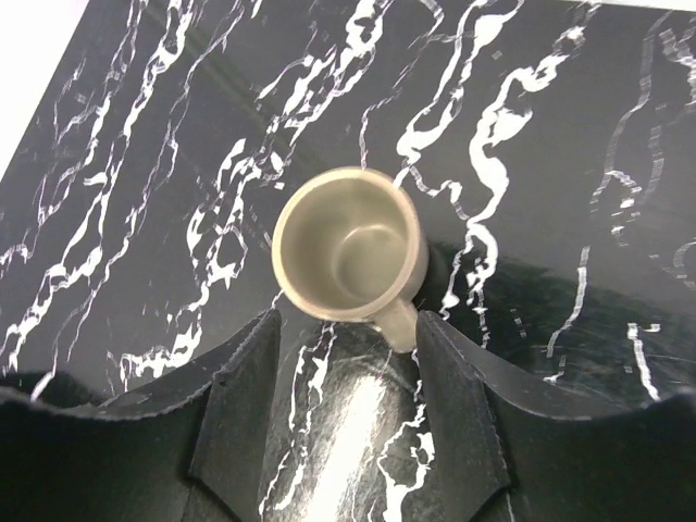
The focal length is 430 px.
**Estimate how far from the lens the spot at pixel (644, 106) is.
A. 63.3 cm
B. 35.8 cm
C. 20.3 cm
D. 11.5 cm**
C.

**The olive-beige mug at (348, 256) is less than 10 cm from camera, true?
A. No
B. Yes**
A.

**Compute the depth of the spot at pixel (641, 164) in camera coordinates.
A. 10.0 cm
B. 19.8 cm**
B.

**What is the depth value of the spot at pixel (367, 286)?
A. 35.5 cm
B. 22.7 cm
C. 14.5 cm**
B.

**How far does the camera sit from the spot at pixel (539, 154)?
A. 13.1 cm
B. 21.4 cm**
B.

**what is distance of the spot at pixel (581, 95) to the camera
A. 21.4 cm
B. 46.0 cm
C. 212.8 cm
D. 98.9 cm**
A.

**Is distance camera to the spot at pixel (604, 182) smaller than 10 cm?
A. Yes
B. No**
B.

**Find the distance between the spot at pixel (445, 195) and the camera.
A. 5.2 cm
B. 10.8 cm
C. 22.6 cm**
C.

